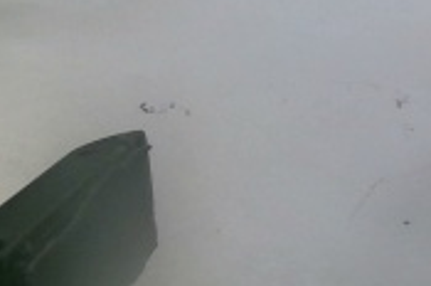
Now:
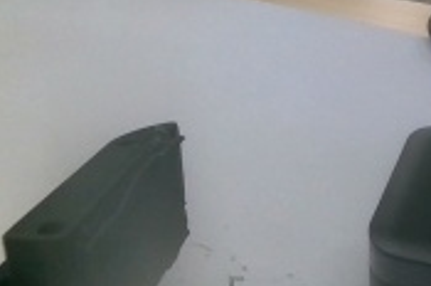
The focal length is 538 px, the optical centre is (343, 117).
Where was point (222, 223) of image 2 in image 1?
[384, 74]
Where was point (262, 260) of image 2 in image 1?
[419, 93]
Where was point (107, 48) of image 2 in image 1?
out of view
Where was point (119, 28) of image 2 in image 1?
out of view
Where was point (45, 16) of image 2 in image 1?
out of view
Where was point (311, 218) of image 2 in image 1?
out of view
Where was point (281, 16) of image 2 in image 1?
out of view
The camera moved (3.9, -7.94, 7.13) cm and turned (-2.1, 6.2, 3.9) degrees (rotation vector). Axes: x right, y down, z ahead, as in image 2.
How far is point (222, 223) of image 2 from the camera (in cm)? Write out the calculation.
Match in image 1: (384, 74)
Lens distortion: small
Corrected for the turn = (384, 74) rotated by (2.1, -6.2, -3.9) degrees = (322, 53)
Shift in y = 53 - 223 = -170 px
Pixels from centre = 53 - 117 = -64 px
Depth = (focal length * move down - pixels from centre * move ahead) / shift = (538 * (-7.94) - (-64) * 7.13) / (-170) = (-4271.72 - (-456.32)) / (-170) = -3815.4 / (-170) = 22.4 cm
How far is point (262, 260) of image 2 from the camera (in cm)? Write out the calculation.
Match in image 1: (419, 93)
Lens distortion: small
Corrected for the turn = (419, 93) rotated by (2.1, -6.2, -3.9) degrees = (358, 70)
Shift in y = 70 - 260 = -190 px
Pixels from centre = 70 - 117 = -47 px
Depth = (focal length * move down - pixels from centre * move ahead) / shift = (538 * (-7.94) - (-47) * 7.13) / (-190) = (-4271.72 - (-335.11)) / (-190) = -3936.61 / (-190) = 20.7 cm
